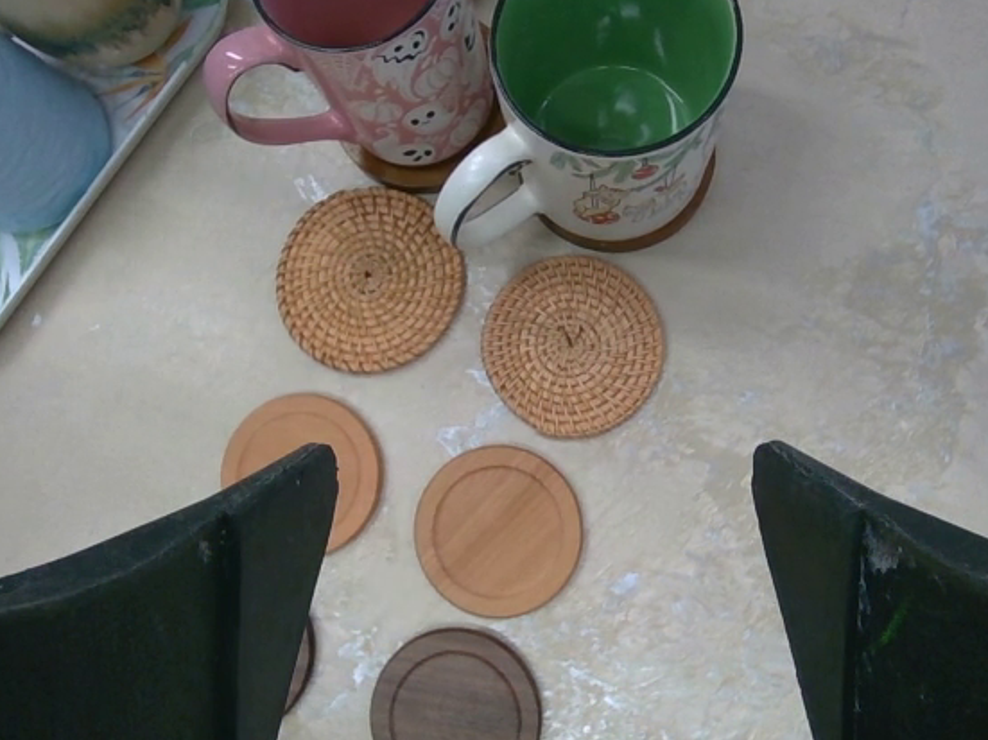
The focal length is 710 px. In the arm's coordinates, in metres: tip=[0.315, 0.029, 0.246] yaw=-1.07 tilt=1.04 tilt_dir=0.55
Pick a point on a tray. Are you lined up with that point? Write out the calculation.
Tray: at (4, 264)
Where the gripper would land if it went straight down: (580, 474)
Gap right in the picture: about -0.340 m
Gap up in the picture: about 0.124 m
Picture right, in the arm's axes = (cos(yaw), sin(yaw)) = (cos(-1.07), sin(-1.07)) = (0.480, -0.877)
Picture up, in the arm's axes = (-sin(yaw), cos(yaw)) = (0.877, 0.480)
Move = gap right * picture right + gap up * picture up = -0.340 * (0.480, -0.877) + 0.124 * (0.877, 0.480) = (-0.054, 0.358) m
New position = tip + move = (0.315, 0.029) + (-0.054, 0.358) = (0.261, 0.387) m
Distance to move = sqrt((-0.054)^2 + 0.358^2) = 0.362 m
Lined up (within 0.02 m)? 0.362 >= 0.02, so no
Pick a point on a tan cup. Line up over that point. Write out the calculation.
Tan cup: at (88, 2)
Where the gripper would land if it went straight down: (580, 474)
Gap right in the picture: about -0.245 m
Gap up in the picture: about 0.237 m
Picture right, in the arm's axes = (cos(yaw), sin(yaw)) = (cos(-1.07), sin(-1.07)) = (0.480, -0.877)
Picture up, in the arm's axes = (-sin(yaw), cos(yaw)) = (0.877, 0.480)
Move = gap right * picture right + gap up * picture up = -0.245 * (0.480, -0.877) + 0.237 * (0.877, 0.480) = (0.090, 0.329) m
New position = tip + move = (0.315, 0.029) + (0.090, 0.329) = (0.405, 0.358) m
Distance to move = sqrt(0.090^2 + 0.329^2) = 0.341 m
Lined up already (within 0.02 m)? 0.341 >= 0.02, so no
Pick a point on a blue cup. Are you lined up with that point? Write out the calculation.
Blue cup: at (36, 128)
Where the gripper would land if it went straight down: (580, 474)
Gap right in the picture: about -0.282 m
Gap up in the picture: about 0.179 m
Picture right, in the arm's axes = (cos(yaw), sin(yaw)) = (cos(-1.07), sin(-1.07)) = (0.480, -0.877)
Picture up, in the arm's axes = (-sin(yaw), cos(yaw)) = (0.877, 0.480)
Move = gap right * picture right + gap up * picture up = -0.282 * (0.480, -0.877) + 0.179 * (0.877, 0.480) = (0.022, 0.333) m
New position = tip + move = (0.315, 0.029) + (0.022, 0.333) = (0.337, 0.362) m
Distance to move = sqrt(0.022^2 + 0.333^2) = 0.334 m
Lined up (within 0.02 m)? 0.334 >= 0.02, so no
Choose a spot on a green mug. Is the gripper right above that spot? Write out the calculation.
Green mug: at (617, 34)
Where the gripper would land if it went straight down: (580, 474)
Gap right in the picture: about 0.023 m
Gap up in the picture: about 0.214 m
Picture right, in the arm's axes = (cos(yaw), sin(yaw)) = (cos(-1.07), sin(-1.07)) = (0.480, -0.877)
Picture up, in the arm's axes = (-sin(yaw), cos(yaw)) = (0.877, 0.480)
Move = gap right * picture right + gap up * picture up = 0.023 * (0.480, -0.877) + 0.214 * (0.877, 0.480) = (0.199, 0.083) m
New position = tip + move = (0.315, 0.029) + (0.199, 0.083) = (0.514, 0.112) m
Distance to move = sqrt(0.199^2 + 0.083^2) = 0.216 m
Lined up (within 0.02 m)? 0.216 >= 0.02, so no
